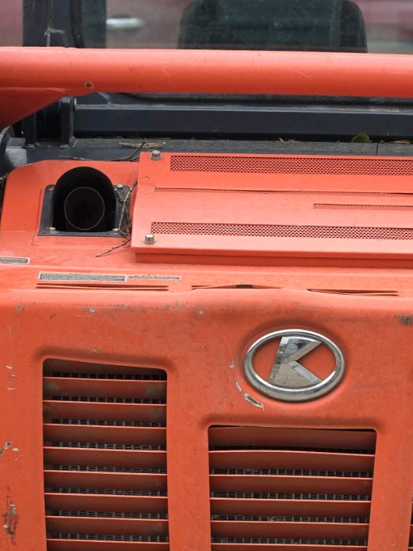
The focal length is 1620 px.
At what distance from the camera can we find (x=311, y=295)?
2.77 meters

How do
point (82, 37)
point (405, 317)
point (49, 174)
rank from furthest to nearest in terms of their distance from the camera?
point (82, 37) > point (49, 174) > point (405, 317)

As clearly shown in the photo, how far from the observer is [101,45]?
4.05 meters

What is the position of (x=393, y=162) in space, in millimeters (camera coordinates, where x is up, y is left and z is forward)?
(235, -390, 3372)

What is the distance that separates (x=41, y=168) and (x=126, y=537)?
878mm

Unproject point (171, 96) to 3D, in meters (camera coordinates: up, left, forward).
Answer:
(0.43, 0.08, 3.89)

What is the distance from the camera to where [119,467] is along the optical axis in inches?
113

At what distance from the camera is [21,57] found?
3280 millimetres

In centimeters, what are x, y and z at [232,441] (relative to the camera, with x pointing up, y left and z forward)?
(-29, -5, 283)

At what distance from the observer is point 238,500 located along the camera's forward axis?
2.85 m

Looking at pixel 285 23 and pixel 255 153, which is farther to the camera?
pixel 285 23

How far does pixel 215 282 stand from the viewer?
2.83 m

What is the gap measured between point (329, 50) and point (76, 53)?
1.01 m

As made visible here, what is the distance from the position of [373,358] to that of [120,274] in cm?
48

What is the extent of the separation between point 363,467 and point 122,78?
92cm

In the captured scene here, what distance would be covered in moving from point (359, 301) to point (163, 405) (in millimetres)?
389

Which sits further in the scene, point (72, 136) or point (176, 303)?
point (72, 136)

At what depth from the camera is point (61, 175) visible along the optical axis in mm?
3319

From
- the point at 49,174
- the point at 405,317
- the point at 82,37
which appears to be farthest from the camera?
the point at 82,37

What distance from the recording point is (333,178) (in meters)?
3.30

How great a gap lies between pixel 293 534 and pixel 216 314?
43 cm

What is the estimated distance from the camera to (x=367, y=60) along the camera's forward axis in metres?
3.20

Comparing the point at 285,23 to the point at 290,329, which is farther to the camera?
the point at 285,23
